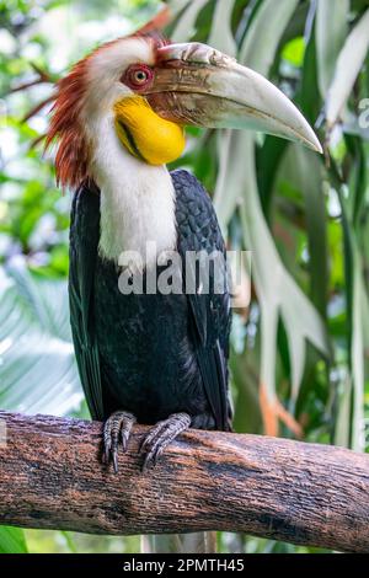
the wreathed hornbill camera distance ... 4 ft.
